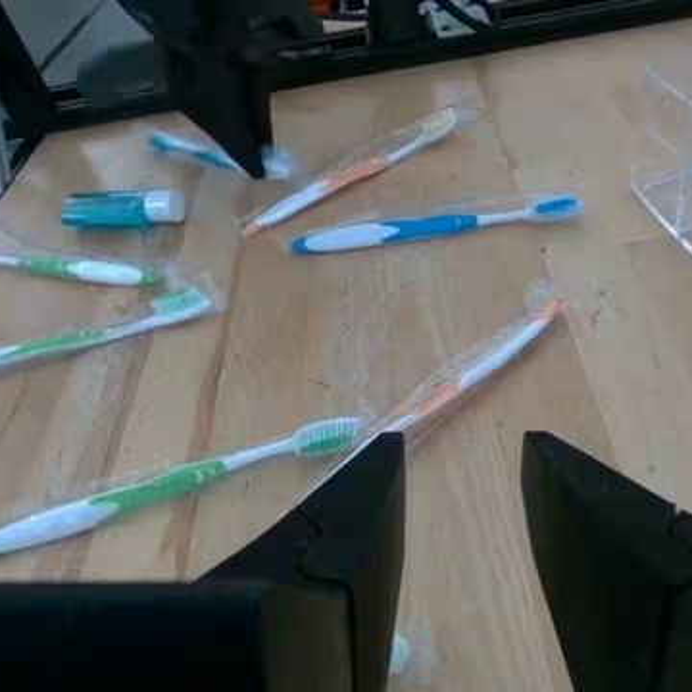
I'm aiming for the blue toothbrush at pixel <393, 231>: left or right from here?
left
How much farther forward along the tool axis is the blue toothbrush at pixel <393, 231> than the fingertips?
29.9 centimetres
What's the remaining forward stroke to the white cap at pixel <162, 200>?
35.8 centimetres
if the hand moves 6 centimetres straight ahead, does it still fall short of the green toothbrush at pixel <325, 435>
Yes or no?
yes
